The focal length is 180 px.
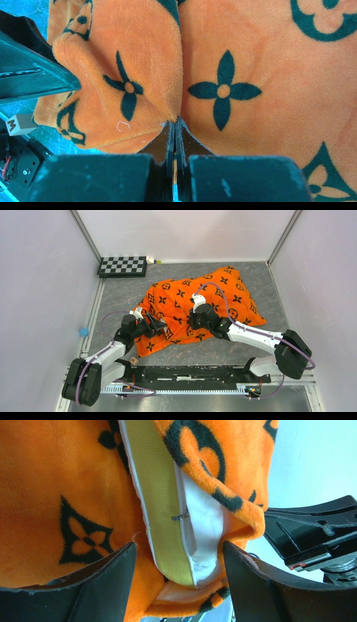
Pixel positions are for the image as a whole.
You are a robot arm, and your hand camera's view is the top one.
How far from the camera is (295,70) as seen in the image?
148 mm

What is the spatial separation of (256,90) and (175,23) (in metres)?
0.090

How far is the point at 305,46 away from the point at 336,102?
5.0cm

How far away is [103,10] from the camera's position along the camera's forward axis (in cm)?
17.9

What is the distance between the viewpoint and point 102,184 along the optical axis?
3.1 centimetres

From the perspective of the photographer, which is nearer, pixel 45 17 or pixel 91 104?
pixel 91 104

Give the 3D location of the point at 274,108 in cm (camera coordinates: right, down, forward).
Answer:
(8.1, 0.5, 15.2)

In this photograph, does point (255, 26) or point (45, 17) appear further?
point (45, 17)

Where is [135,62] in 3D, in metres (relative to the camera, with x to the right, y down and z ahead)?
(-0.037, -0.034, 0.160)

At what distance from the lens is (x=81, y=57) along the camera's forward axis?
0.168 m

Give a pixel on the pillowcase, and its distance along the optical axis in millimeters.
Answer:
(261, 62), 158 millimeters

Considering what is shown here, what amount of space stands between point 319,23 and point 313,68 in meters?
0.035

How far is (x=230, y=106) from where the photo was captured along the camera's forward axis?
0.166 metres

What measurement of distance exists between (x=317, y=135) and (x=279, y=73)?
0.192 feet

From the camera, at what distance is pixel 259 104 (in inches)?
6.20

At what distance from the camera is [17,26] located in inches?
8.76

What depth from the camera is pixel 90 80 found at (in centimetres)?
17.7

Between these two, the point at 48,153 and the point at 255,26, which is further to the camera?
the point at 48,153
